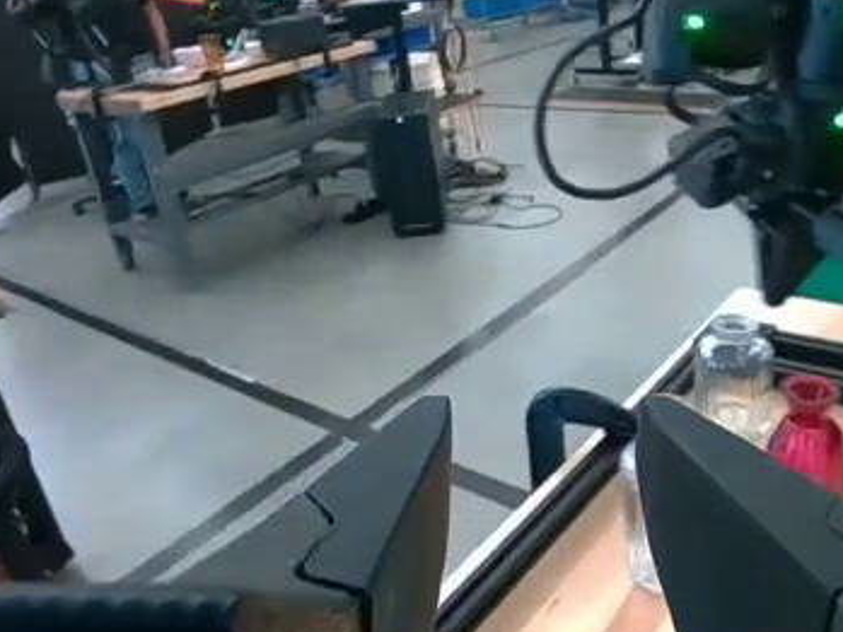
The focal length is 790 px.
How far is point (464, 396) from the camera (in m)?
2.409
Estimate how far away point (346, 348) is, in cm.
279.6
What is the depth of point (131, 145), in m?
3.378
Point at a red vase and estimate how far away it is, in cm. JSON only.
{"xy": [807, 447], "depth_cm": 52.0}
